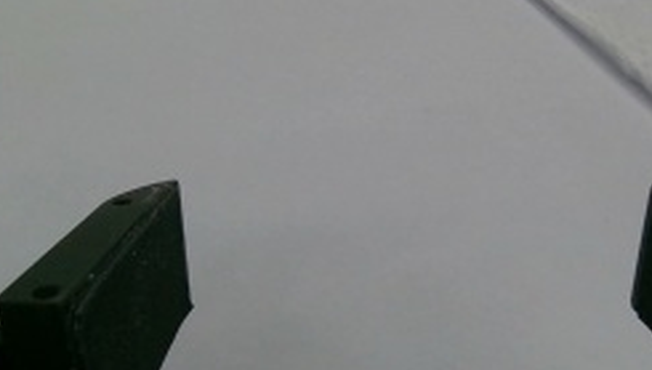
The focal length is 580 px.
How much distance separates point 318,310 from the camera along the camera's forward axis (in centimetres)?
17.7

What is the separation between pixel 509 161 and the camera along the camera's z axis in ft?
0.76

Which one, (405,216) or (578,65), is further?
(578,65)

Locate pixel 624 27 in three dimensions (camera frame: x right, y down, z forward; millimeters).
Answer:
(165, -87, 314)

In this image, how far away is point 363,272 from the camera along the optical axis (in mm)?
188

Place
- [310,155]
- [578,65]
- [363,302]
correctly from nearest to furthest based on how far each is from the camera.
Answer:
1. [363,302]
2. [310,155]
3. [578,65]

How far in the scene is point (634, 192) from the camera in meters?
0.22

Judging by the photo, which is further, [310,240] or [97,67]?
[97,67]

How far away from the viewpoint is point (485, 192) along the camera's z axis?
21.7 cm

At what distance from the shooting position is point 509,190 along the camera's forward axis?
21.9 cm

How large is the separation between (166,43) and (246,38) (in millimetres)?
37

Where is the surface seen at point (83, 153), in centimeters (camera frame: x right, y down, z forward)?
(-8.9, -1.2, 21.8)

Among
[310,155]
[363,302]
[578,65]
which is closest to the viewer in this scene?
[363,302]

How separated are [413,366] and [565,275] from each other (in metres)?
0.07

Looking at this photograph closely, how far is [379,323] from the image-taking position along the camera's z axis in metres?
0.17

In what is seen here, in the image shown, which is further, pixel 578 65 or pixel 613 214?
pixel 578 65

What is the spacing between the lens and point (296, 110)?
244mm

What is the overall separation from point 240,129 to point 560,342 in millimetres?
141

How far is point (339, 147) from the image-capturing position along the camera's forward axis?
0.23m

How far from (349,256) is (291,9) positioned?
160 mm

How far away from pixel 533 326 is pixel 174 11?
221mm

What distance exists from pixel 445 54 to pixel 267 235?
14.0 cm

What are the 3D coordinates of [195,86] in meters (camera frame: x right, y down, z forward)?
(-0.055, -0.042, 0.250)
